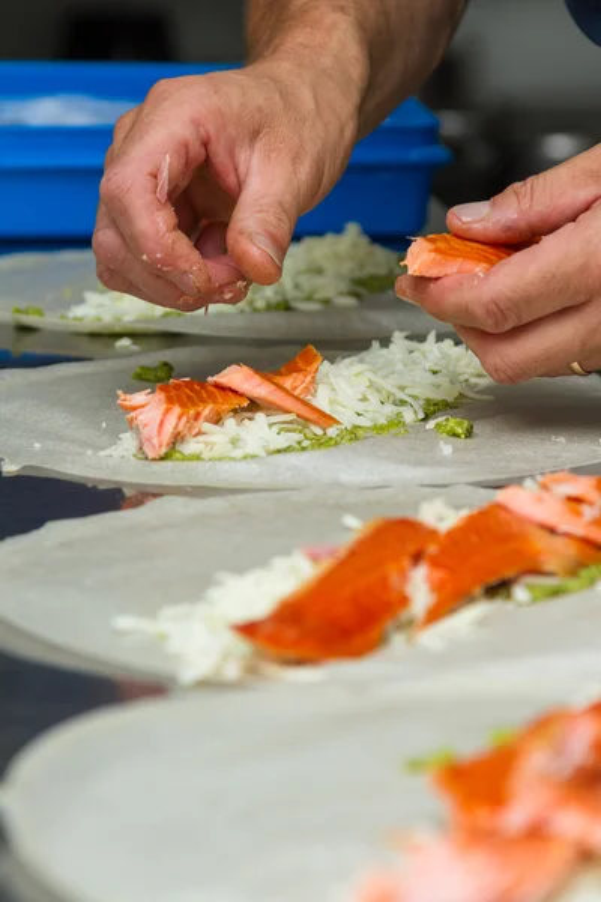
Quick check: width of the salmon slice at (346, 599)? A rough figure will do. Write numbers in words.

three centimetres

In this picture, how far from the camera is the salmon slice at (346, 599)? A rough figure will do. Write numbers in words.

eighty-four centimetres

